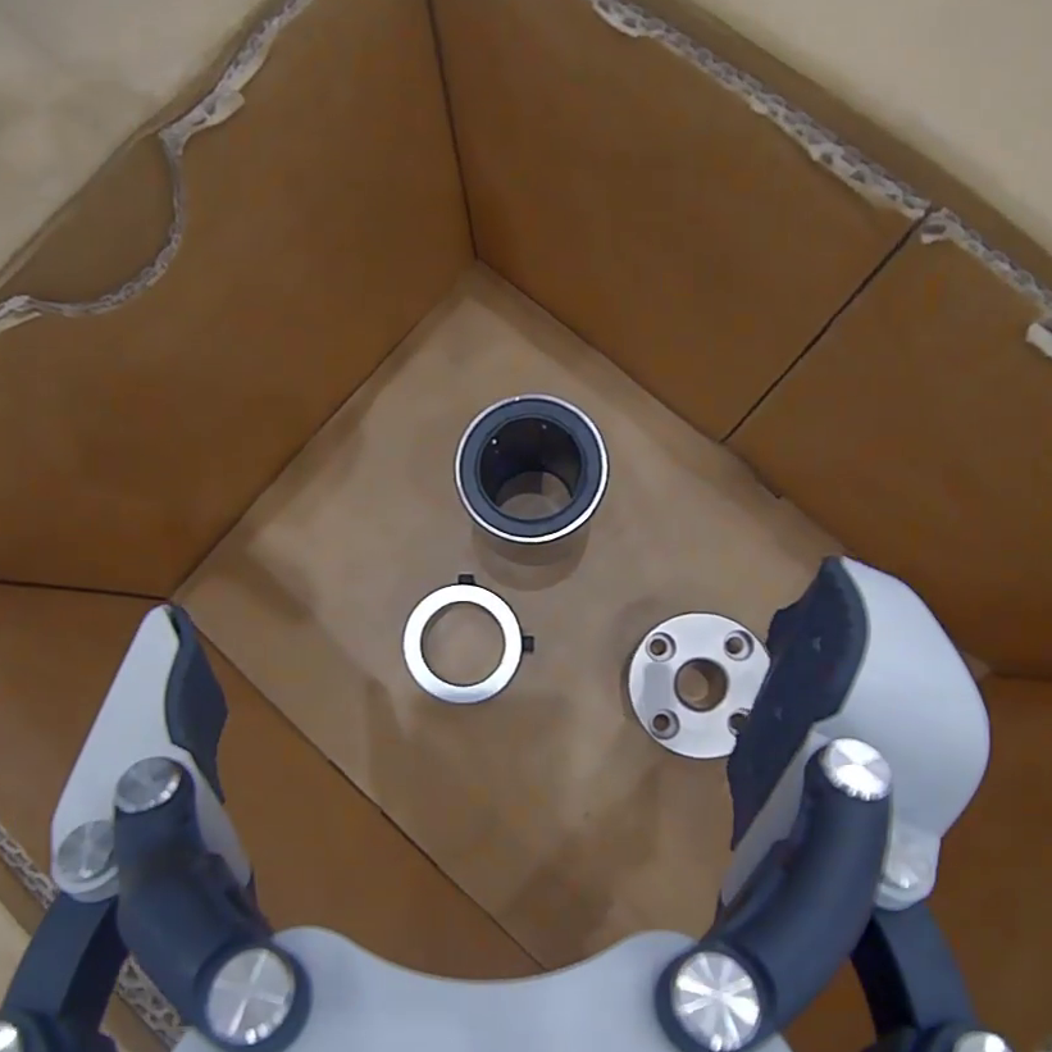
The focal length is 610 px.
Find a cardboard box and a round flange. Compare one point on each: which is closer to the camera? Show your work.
Cardboard box: pixel (127, 269), depth ≈ 15.5 cm
Round flange: pixel (714, 655), depth ≈ 23.4 cm
Compare the depths: 15.5 < 23.4
Closer to the camera: cardboard box
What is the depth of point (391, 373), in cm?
28.0
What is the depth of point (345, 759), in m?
0.27
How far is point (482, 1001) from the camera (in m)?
0.06
